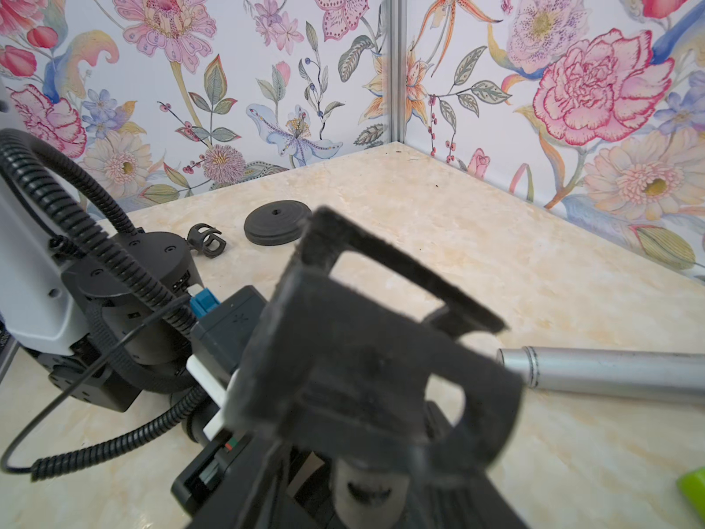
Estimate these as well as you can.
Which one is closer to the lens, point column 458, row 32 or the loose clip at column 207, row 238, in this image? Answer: The loose clip at column 207, row 238.
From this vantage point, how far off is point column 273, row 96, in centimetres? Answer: 64 centimetres.
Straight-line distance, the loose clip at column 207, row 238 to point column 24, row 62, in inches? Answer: 16 inches.
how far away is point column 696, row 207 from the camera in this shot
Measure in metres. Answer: 0.34 metres.
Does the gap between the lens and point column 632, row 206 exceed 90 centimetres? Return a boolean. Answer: False
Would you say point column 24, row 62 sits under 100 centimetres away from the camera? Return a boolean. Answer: True
